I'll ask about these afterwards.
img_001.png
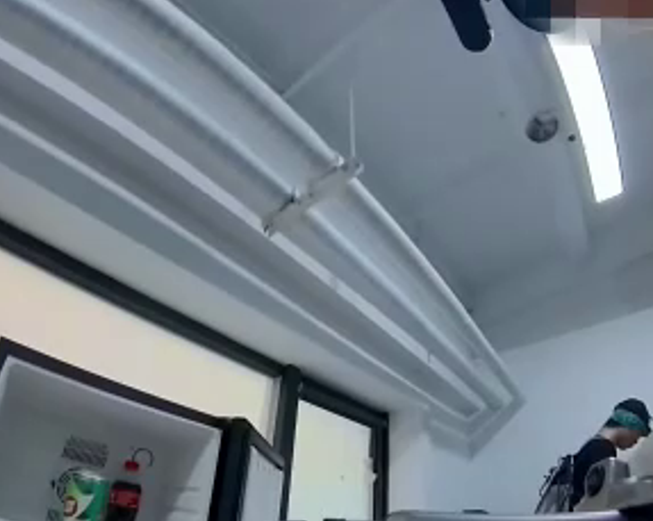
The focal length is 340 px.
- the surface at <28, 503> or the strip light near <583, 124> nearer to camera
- the surface at <28, 503>
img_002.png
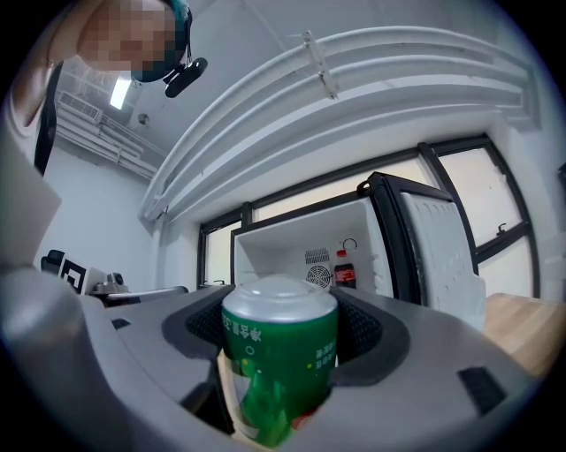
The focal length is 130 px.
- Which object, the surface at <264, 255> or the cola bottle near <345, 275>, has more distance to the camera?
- I'd go with the surface at <264, 255>.
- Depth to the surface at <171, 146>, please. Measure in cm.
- About 184 centimeters from the camera.
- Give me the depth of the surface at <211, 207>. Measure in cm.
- 134 centimeters, roughly.
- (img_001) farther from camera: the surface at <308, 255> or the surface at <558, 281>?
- It would be the surface at <558, 281>.
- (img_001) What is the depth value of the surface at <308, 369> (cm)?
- Estimated at 167 centimeters.
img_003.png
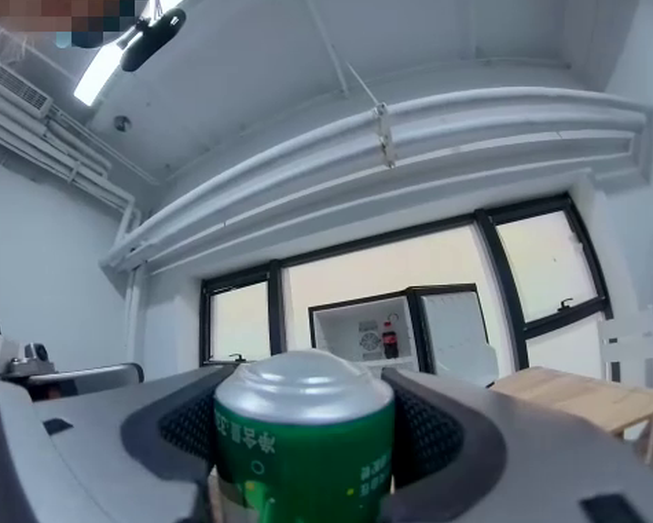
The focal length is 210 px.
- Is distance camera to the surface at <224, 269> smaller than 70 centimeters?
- No
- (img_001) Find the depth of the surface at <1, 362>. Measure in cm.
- Roughly 34 centimeters from the viewpoint.
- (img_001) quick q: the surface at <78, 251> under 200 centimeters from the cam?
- Yes
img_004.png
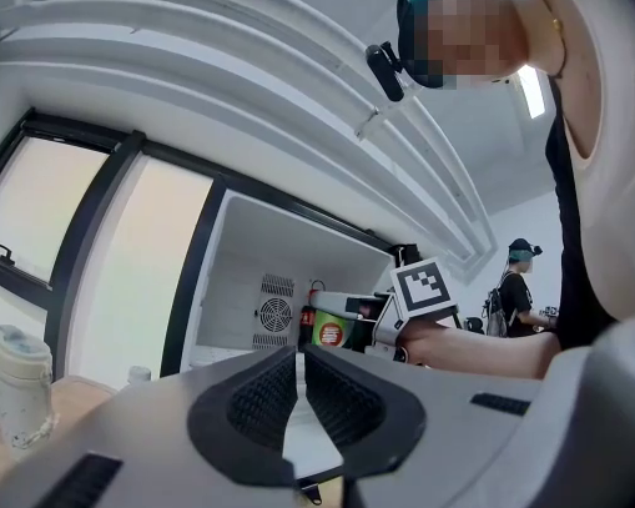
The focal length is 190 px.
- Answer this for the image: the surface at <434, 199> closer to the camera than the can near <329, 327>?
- No
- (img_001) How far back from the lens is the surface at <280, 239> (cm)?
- I'd estimate 136 centimeters.
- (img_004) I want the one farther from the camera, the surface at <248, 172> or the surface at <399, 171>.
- Looks like the surface at <399, 171>.
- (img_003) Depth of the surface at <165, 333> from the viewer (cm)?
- Roughly 161 centimeters.
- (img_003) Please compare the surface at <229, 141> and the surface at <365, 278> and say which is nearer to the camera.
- The surface at <365, 278>, it seems.
